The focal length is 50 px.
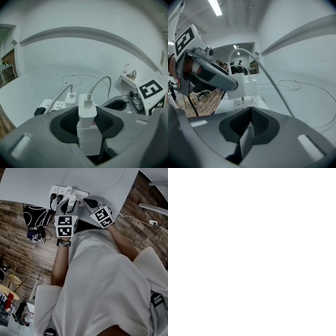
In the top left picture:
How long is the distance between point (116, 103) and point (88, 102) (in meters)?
0.120

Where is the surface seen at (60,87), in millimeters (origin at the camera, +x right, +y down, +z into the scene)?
(-158, 21, 313)

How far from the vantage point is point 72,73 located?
1.892 feet

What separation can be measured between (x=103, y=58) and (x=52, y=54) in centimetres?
111.7

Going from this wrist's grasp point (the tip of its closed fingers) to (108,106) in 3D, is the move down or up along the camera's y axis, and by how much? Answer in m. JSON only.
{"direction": "down", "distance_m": 0.022}

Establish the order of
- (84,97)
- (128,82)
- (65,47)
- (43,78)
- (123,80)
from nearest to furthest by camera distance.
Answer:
(84,97)
(43,78)
(128,82)
(65,47)
(123,80)

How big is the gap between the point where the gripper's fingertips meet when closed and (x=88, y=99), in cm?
3.4

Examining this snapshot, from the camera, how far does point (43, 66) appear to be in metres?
1.058

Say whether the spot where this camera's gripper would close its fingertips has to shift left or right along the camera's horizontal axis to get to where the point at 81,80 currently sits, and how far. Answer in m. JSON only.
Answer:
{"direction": "left", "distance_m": 0.038}

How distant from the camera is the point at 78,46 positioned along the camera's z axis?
83.0cm

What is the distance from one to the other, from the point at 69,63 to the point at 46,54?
2.063 ft

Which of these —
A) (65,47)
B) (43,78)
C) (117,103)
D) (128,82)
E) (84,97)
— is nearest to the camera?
(84,97)

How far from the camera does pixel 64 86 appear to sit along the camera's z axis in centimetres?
32.7

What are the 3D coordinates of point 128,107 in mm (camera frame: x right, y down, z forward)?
(126, 66, 102)

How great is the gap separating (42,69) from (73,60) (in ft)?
1.971

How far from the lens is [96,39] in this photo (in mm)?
732

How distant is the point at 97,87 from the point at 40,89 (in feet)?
1.316

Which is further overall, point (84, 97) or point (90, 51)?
point (90, 51)

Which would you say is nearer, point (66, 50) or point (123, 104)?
point (123, 104)

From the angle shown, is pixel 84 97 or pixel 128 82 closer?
pixel 84 97

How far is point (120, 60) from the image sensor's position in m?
0.861

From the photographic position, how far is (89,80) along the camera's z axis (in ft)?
1.511

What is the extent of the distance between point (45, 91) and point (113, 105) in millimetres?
344

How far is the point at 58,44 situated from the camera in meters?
0.817

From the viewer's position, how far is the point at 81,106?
9.4cm

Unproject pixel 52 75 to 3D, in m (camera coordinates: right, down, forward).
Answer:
(-0.314, -0.083, 0.449)

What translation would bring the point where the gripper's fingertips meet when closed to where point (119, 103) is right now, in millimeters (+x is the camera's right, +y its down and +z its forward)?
(107, 16, 28)
